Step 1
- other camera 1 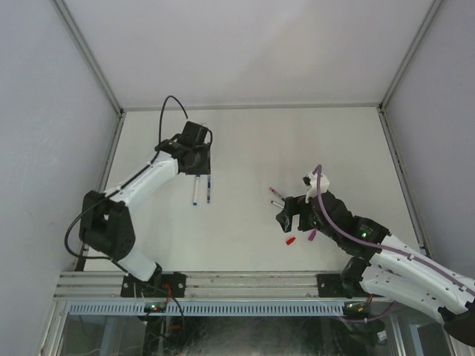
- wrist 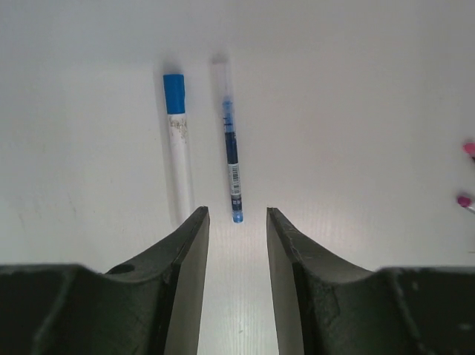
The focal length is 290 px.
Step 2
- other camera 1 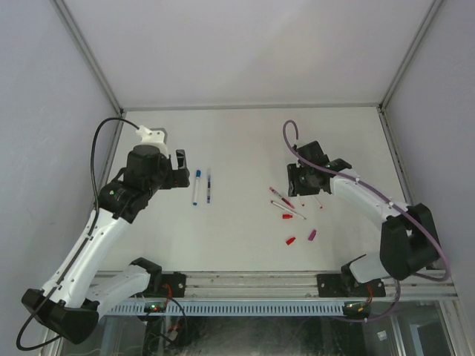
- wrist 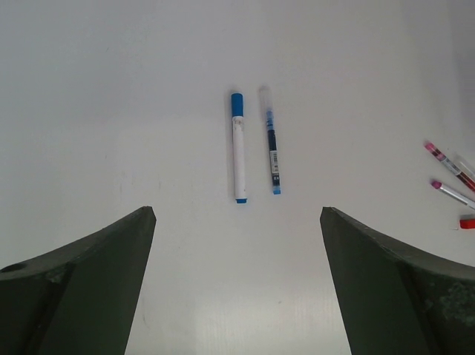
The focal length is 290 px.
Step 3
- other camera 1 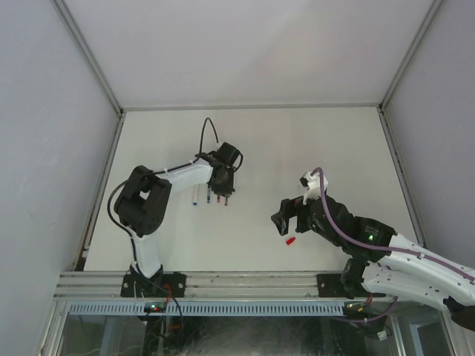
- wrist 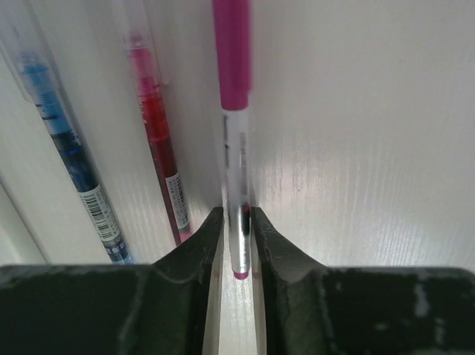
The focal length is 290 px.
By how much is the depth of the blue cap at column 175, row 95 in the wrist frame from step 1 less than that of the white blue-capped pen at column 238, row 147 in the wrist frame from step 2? 14.3 centimeters
